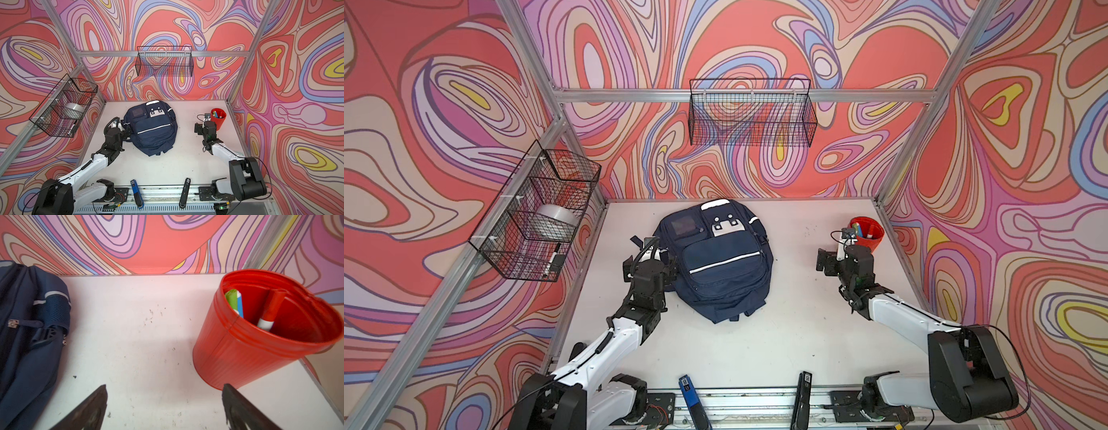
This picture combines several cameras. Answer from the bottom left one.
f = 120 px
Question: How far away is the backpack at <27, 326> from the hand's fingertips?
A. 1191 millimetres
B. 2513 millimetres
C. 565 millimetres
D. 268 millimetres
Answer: D

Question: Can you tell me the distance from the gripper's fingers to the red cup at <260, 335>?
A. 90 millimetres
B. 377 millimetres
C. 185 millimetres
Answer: A

